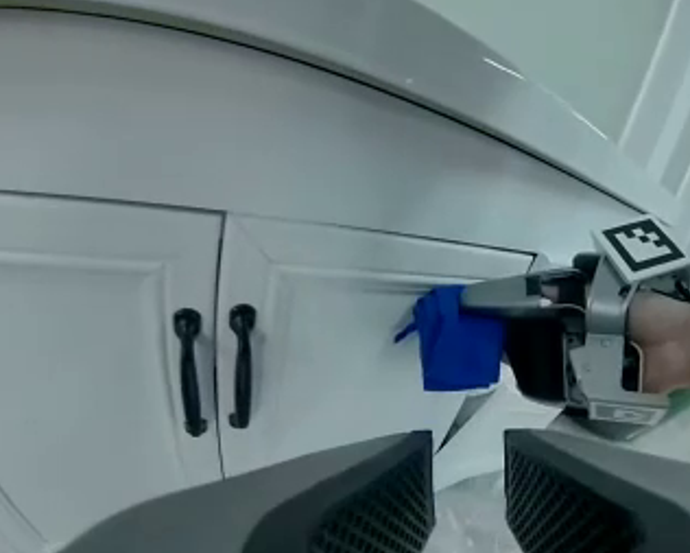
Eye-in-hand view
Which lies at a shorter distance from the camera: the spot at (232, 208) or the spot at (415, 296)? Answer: The spot at (232, 208) sits closer.
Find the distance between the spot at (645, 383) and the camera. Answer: 159 millimetres from the camera.
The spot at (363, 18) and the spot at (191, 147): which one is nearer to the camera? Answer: The spot at (363, 18) is in front.
